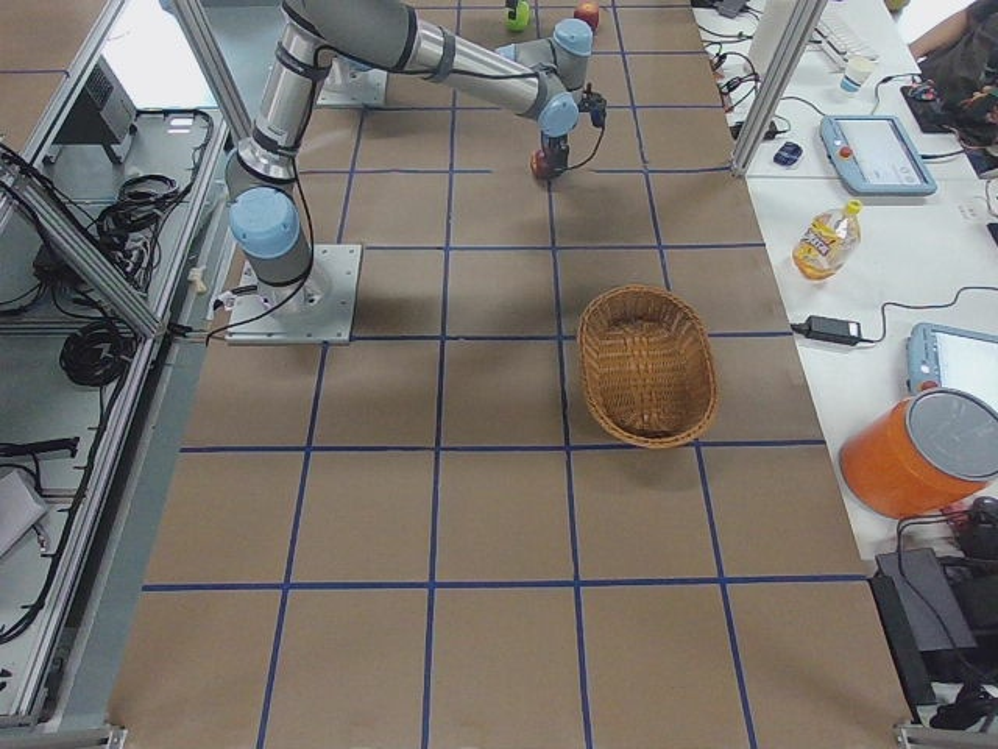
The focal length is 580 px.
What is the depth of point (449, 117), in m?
1.518
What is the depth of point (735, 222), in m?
1.330
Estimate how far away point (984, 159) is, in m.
1.777
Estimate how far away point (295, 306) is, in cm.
117.3
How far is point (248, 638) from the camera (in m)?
0.907
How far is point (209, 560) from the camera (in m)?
0.962
